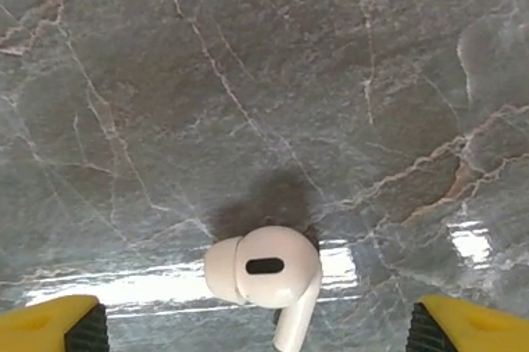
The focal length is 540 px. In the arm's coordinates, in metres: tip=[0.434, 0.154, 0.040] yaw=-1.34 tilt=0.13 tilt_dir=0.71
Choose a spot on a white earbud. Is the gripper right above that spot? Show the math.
White earbud: pixel (270, 269)
Going straight down, the gripper lands at: (259, 294)
Gap right in the picture ≈ 0.001 m
Gap up in the picture ≈ 0.005 m
Picture right, in the arm's axes = (cos(yaw), sin(yaw)) = (cos(-1.34), sin(-1.34)) = (0.229, -0.973)
Picture up, in the arm's axes = (-sin(yaw), cos(yaw)) = (0.973, 0.229)
Move = gap right * picture right + gap up * picture up = 0.001 * (0.229, -0.973) + 0.005 * (0.973, 0.229) = (0.005, 0.000) m
Goal = tip + move = (0.434, 0.154) + (0.005, 0.000) = (0.439, 0.154) m
Length of the move = sqrt(0.005^2 + 0.000^2) = 0.005 m
Lined up (within 0.02 m)? 0.005 < 0.02, so yes
